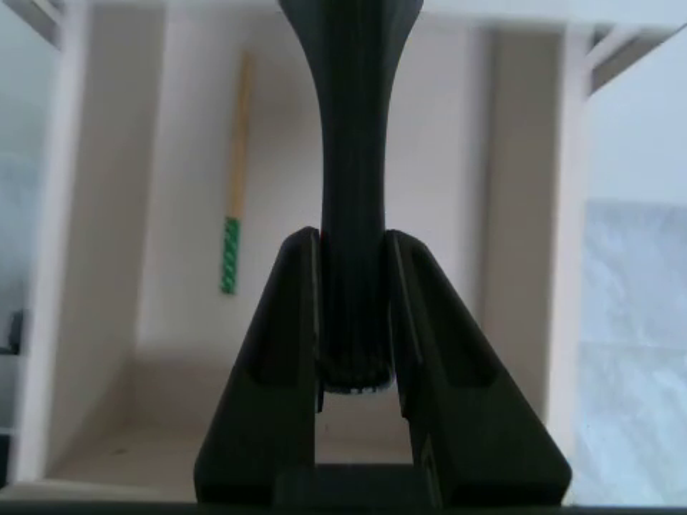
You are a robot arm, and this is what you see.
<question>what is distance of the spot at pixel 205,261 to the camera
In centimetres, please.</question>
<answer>45.2 centimetres</answer>
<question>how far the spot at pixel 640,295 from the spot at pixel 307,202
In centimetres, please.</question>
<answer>67.3 centimetres</answer>
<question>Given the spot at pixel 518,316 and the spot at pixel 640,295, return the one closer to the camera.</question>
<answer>The spot at pixel 518,316</answer>
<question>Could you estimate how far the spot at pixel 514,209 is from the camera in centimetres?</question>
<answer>39.3 centimetres</answer>
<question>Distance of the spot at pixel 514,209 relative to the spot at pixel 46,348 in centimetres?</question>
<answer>36.2 centimetres</answer>
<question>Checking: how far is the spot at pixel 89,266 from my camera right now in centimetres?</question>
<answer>34.5 centimetres</answer>
